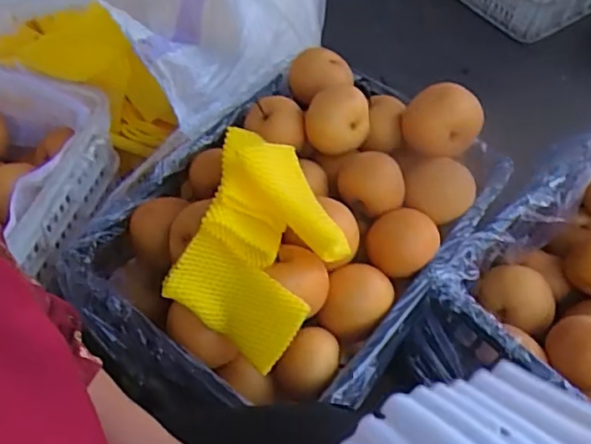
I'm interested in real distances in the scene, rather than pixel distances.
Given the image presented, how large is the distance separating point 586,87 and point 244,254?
44.03 inches

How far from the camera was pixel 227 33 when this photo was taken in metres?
0.812

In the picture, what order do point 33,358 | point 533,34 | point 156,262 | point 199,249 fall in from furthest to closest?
point 533,34 > point 156,262 > point 199,249 > point 33,358

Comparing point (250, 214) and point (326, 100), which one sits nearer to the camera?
point (250, 214)

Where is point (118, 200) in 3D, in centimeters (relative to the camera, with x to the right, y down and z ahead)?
(-20.2, -2.4, 70.7)

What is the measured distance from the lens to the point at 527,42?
1.383 metres

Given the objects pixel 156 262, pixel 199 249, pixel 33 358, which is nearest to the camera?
pixel 33 358

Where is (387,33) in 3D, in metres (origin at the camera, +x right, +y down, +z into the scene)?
(0.229, -0.468, 1.543)

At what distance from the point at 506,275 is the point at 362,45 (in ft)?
3.037

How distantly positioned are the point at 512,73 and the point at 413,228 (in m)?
0.924

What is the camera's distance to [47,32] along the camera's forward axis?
0.741 m

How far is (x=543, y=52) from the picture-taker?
1399mm

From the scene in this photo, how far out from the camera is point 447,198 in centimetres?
75.9

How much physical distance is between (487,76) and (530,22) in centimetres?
17.7

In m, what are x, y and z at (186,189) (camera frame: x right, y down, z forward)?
(-0.133, -0.039, 0.757)

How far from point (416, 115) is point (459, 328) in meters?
0.262

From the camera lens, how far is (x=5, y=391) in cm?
25.0

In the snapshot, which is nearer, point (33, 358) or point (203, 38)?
point (33, 358)

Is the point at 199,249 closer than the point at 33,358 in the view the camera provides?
No

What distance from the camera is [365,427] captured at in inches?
13.95

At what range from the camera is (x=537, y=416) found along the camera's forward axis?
1.184 ft

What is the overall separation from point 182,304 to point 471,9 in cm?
108.2

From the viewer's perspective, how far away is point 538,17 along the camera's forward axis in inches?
52.22
